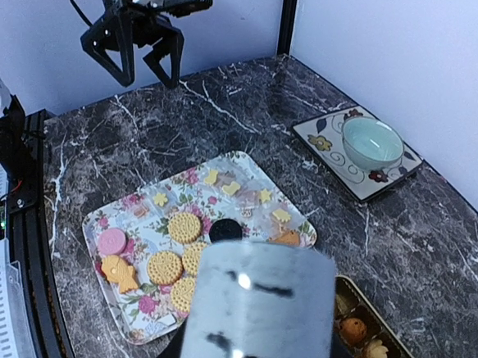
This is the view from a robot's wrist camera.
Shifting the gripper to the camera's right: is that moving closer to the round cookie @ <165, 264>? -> no
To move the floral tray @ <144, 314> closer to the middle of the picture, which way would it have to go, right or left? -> right
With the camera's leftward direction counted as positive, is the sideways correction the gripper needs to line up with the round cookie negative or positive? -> positive
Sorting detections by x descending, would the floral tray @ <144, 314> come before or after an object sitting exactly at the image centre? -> after
